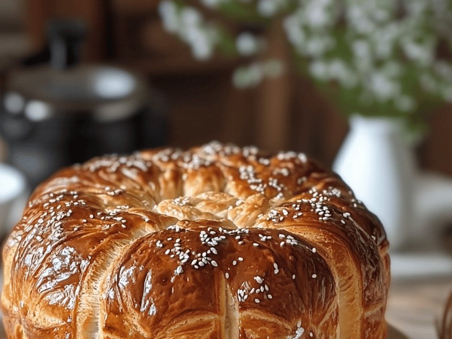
- the pot handle at <65, 41> depth: 4.6 ft
- the golden brown crust camera distance: 3.0 ft
- est. distance the white ceramic vase at <380, 173> to the pot handle at <65, 41>: 1.3 ft
- nearer to lens (the surface at <114, 215> / the white ceramic vase): the surface at <114, 215>
- camera depth of the pot lid: 4.8 ft
- camera range to the surface at <450, 92>: 4.2 ft
